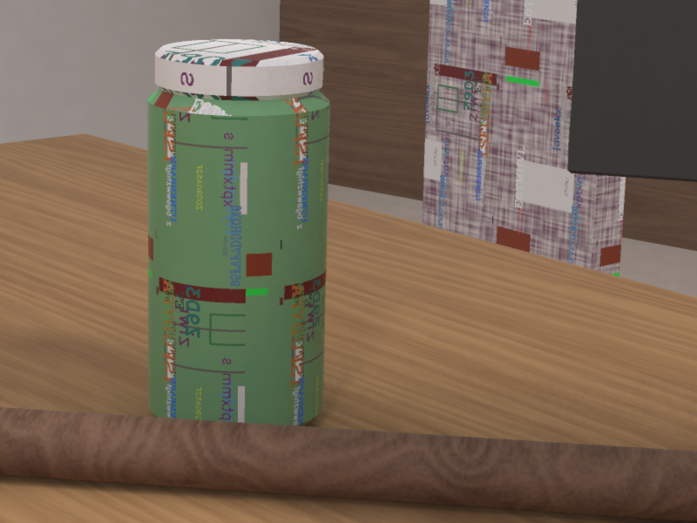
* **viewer distance to the jar at (237, 232):** 26.6 inches
* **the point at (348, 71) distance to camera:** 166.6 inches
* **the point at (294, 90) depth (from camera):** 26.5 inches
* **the point at (163, 444) observed depth:** 25.2 inches
* **the point at (109, 423) camera range:** 25.5 inches
* **distance camera to the point at (672, 275):** 140.0 inches
* **lens-to-point at (631, 133) distance:** 20.8 inches
* **estimated depth of the point at (192, 130):** 26.3 inches
